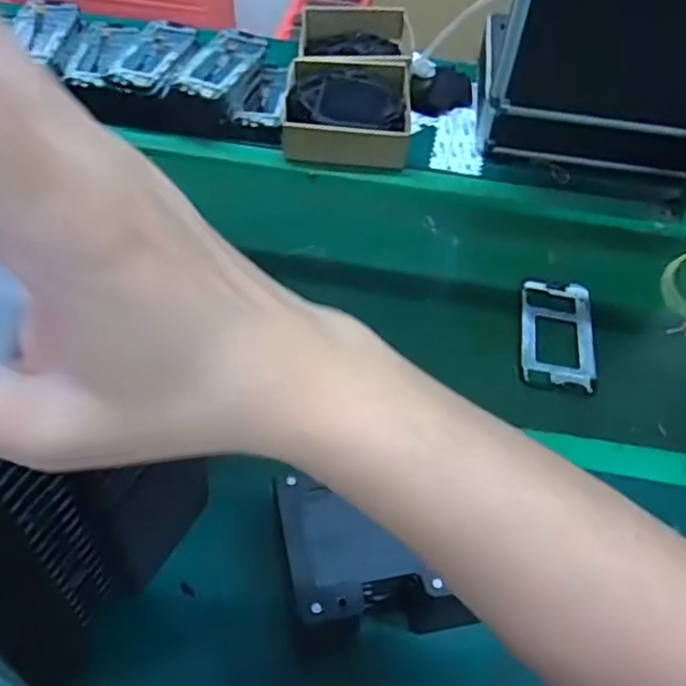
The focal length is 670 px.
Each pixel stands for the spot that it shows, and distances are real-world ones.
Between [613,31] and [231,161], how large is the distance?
48.5cm

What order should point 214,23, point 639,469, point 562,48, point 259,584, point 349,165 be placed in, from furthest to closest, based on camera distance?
point 214,23 > point 349,165 > point 562,48 > point 639,469 > point 259,584

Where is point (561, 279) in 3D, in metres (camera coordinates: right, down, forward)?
(0.264, -0.077, 0.808)

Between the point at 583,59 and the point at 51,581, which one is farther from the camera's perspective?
the point at 583,59

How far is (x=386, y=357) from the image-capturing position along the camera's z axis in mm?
222

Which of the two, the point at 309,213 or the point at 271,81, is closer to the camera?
the point at 309,213

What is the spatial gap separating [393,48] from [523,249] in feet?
1.58

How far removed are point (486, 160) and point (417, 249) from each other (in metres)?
0.20

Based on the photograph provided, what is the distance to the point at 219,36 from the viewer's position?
0.95 metres

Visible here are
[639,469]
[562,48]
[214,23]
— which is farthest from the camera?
[214,23]

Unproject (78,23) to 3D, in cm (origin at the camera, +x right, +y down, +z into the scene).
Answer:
(-38.9, -47.0, 97.9)

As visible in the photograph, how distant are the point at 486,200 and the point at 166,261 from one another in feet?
2.47

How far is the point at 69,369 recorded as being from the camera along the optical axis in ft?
0.52

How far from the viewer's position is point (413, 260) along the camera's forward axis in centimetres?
81.4

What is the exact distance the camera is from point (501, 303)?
74.8 centimetres

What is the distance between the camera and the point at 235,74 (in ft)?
2.94

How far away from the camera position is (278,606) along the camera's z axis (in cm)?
49.1

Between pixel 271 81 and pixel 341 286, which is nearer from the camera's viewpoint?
pixel 341 286

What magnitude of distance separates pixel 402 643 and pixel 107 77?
792 millimetres

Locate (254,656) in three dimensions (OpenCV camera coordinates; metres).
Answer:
(-0.064, 0.226, 0.481)

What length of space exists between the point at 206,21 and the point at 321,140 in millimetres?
1455

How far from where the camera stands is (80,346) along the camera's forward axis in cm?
15.6

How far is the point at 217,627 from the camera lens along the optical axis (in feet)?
1.61
